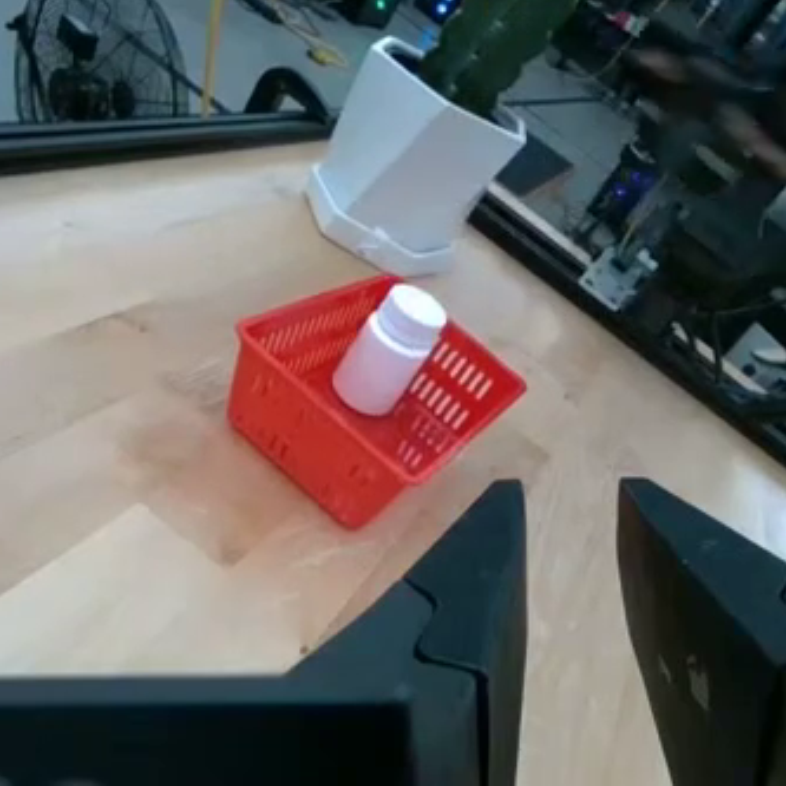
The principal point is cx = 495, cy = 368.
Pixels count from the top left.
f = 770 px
(1) Could you estimate how far the white cylinder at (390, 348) is from the gripper's fingertips in each direction? Please give signed x, y, z in centimetres, where the axes are x right, y down, z forward.
Solution: [-6.7, -3.0, 30.7]
